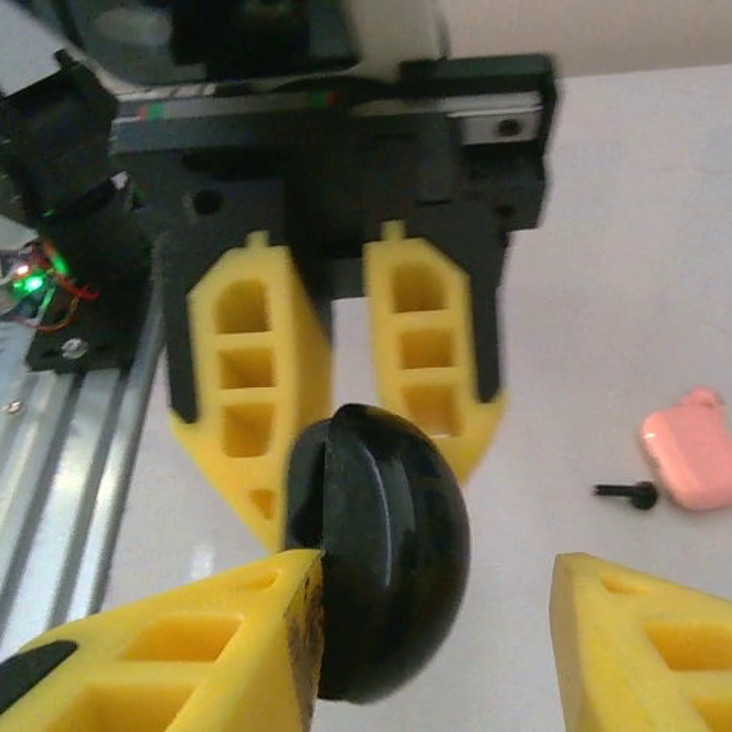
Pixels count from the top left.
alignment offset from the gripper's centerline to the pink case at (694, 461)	Right by 13.3 centimetres / down by 11.1 centimetres
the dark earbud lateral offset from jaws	Right by 9.9 centimetres
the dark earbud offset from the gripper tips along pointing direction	18.1 centimetres
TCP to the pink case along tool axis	18.7 centimetres
